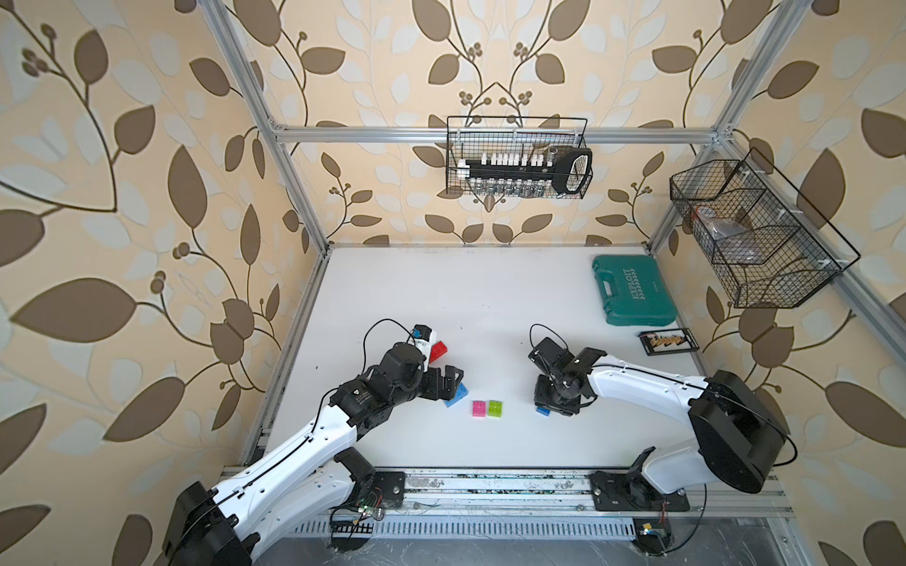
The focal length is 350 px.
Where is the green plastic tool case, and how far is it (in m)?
(633, 288), 1.044 m
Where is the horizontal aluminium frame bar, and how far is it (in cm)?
(274, 136), 93.4 cm
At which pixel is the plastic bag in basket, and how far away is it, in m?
(734, 242), 0.713 m
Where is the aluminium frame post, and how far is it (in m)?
(786, 20), 0.723 m
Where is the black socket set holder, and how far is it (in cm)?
(565, 170), 84.8 cm
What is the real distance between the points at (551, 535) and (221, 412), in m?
0.758
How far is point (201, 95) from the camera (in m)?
0.727
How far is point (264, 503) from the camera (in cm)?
43.4
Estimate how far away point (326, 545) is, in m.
0.697
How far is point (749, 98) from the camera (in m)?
0.840
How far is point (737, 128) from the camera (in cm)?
88.7
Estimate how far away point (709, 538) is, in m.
0.703
